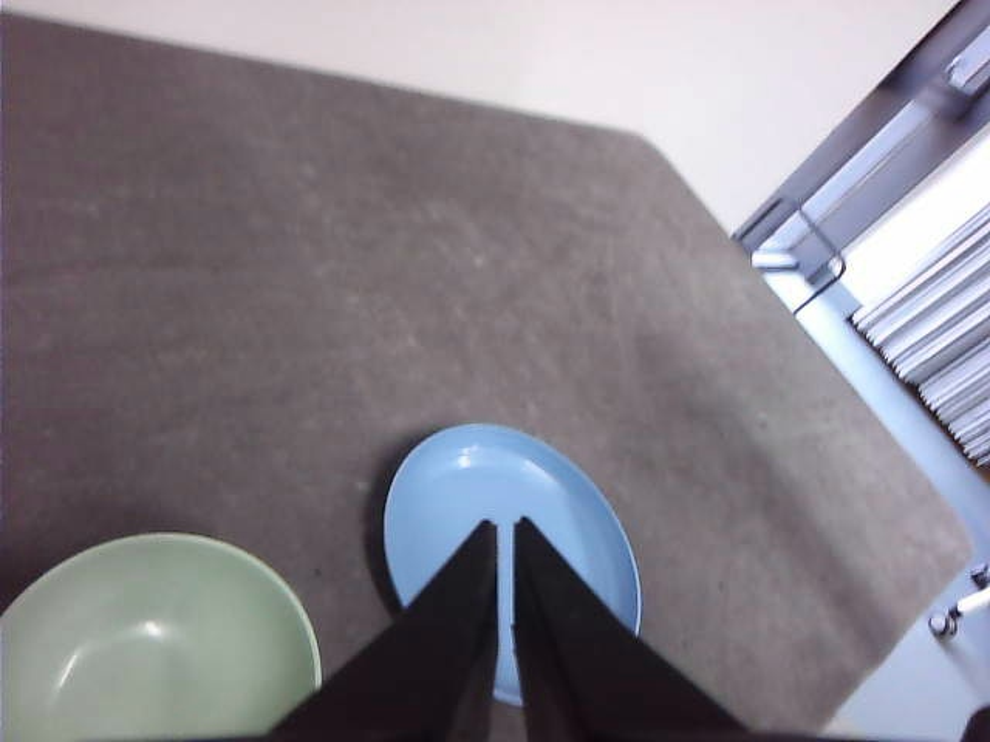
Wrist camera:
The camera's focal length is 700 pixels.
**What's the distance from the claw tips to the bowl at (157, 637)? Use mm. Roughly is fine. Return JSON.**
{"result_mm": 305}

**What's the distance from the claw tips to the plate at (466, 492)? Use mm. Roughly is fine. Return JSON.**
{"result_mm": 390}

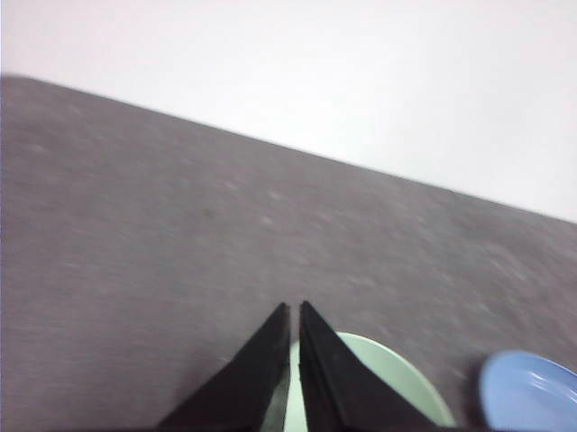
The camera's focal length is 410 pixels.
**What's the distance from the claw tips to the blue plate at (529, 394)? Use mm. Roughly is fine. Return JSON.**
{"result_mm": 414}

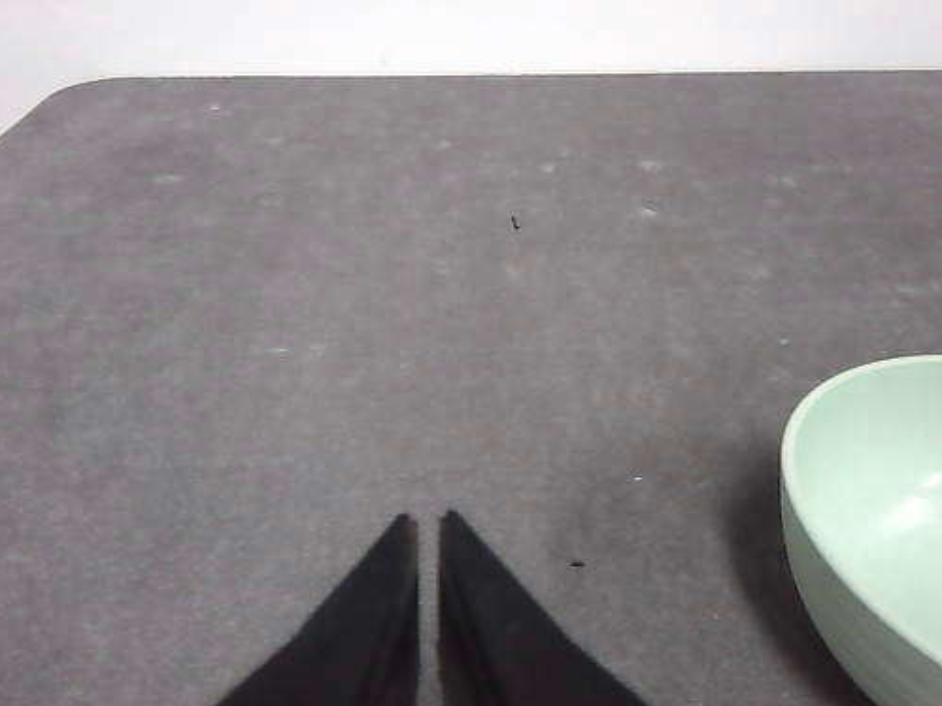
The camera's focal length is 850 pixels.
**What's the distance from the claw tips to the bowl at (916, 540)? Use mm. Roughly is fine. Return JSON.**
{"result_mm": 213}

